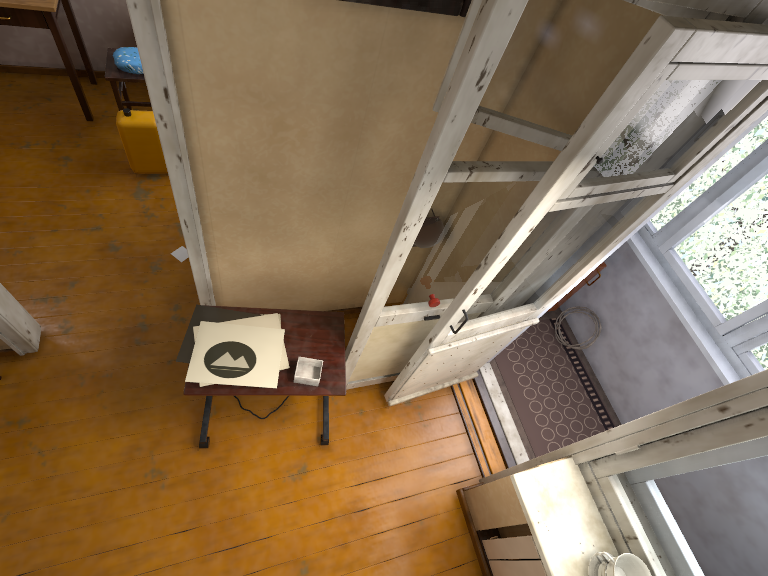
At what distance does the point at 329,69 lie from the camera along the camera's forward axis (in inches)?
48.62

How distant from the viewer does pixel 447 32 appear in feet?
4.045

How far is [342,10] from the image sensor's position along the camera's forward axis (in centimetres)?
110.6

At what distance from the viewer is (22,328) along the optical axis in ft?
6.364

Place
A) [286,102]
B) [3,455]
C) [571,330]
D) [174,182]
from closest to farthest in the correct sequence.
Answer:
[286,102] → [174,182] → [3,455] → [571,330]

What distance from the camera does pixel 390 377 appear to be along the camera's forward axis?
231.3 centimetres

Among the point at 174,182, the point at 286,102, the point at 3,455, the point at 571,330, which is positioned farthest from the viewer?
the point at 571,330

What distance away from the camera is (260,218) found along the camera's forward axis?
5.555 feet

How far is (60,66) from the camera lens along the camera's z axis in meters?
3.059

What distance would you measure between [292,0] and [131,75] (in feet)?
6.410

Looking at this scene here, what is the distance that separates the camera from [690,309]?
211.8 centimetres

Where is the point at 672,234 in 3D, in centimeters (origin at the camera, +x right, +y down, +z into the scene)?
(149.0, -27.6, 216.9)

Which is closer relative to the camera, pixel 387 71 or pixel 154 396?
pixel 387 71

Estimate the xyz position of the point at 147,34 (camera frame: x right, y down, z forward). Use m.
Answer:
(-0.577, -0.619, 1.025)

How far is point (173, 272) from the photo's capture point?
2467mm

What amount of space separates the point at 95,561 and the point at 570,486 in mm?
1892

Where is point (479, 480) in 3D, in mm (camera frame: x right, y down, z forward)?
(507, 1021, 2228)

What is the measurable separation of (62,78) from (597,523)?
13.867 ft

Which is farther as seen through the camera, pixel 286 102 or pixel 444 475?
pixel 444 475

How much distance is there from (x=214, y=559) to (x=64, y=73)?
3436mm

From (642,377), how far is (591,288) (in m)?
0.602

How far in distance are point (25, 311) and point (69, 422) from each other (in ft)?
1.864

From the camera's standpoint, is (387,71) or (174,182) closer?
(387,71)
